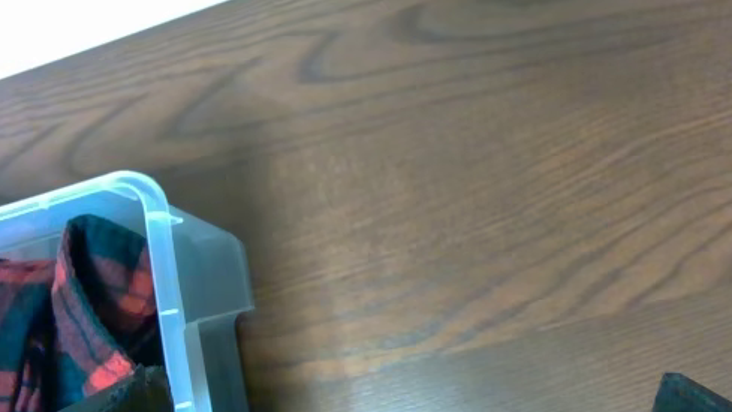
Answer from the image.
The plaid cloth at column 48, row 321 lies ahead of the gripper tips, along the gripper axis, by 144 millimetres.
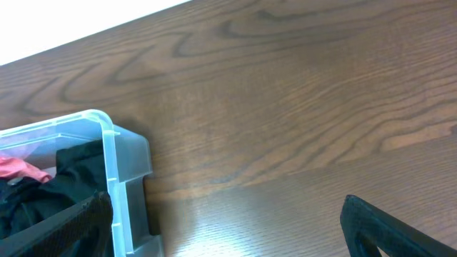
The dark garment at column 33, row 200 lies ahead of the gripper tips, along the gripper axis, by 217 millimetres.
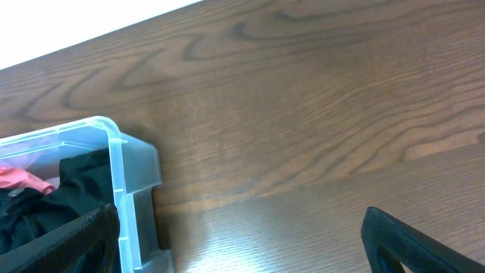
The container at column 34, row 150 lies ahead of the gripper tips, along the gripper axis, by 200 millimetres.
